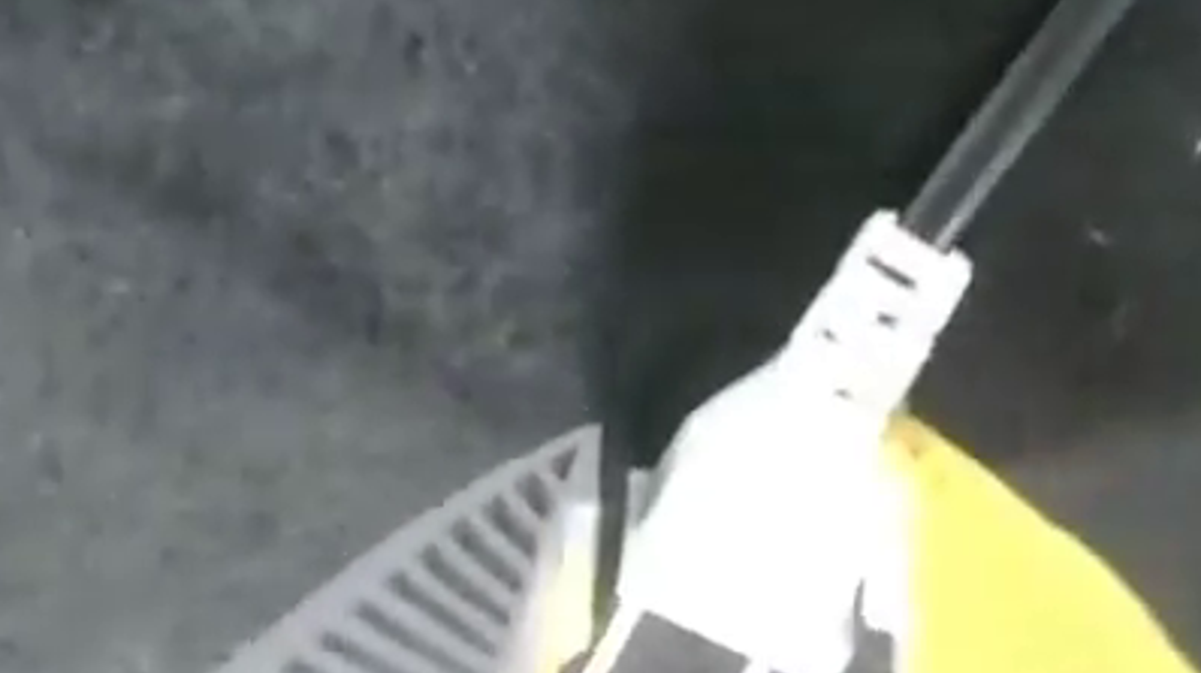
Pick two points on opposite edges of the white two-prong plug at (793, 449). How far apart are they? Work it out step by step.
Physical size: about 3.8 cm
Endpoints: (723, 644), (880, 212)
Size in the image = sqrt((880 - 723)^2 + (644 - 212)^2) = 460 px
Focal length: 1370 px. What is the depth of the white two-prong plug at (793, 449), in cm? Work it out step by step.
Distance from the camera = focal length * physical size / size in the image = 1370 * 3.8 / 460 = 11.3 cm
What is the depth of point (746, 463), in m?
0.112
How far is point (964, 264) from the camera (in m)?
0.116
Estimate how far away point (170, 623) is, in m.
0.135
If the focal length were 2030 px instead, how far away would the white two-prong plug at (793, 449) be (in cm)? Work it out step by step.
Distance from the camera = focal length * physical size / size in the image = 2030 * 3.8 / 460 = 16.8 cm
